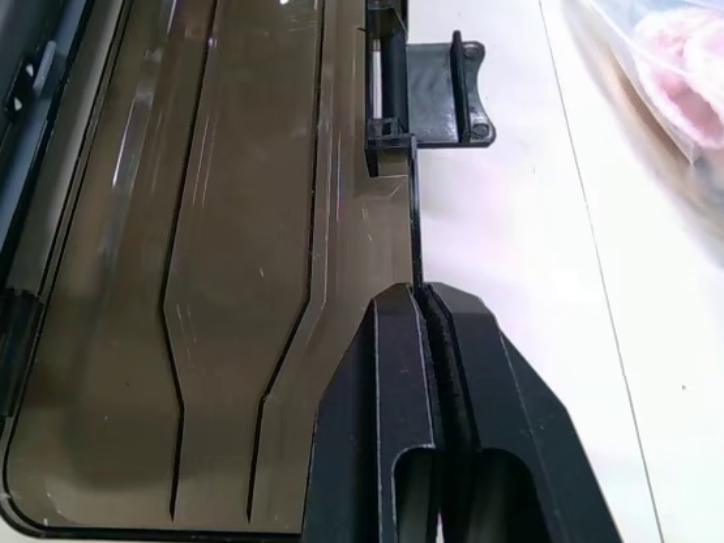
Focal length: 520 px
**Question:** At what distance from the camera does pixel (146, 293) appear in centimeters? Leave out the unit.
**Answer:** 13.0

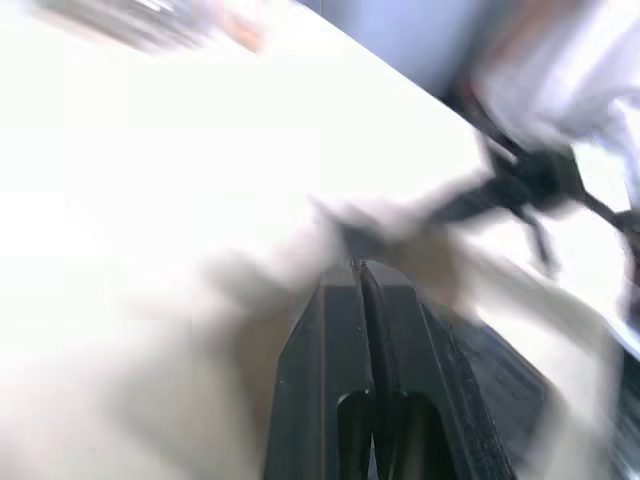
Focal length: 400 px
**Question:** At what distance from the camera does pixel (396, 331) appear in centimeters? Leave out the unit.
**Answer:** 6.6

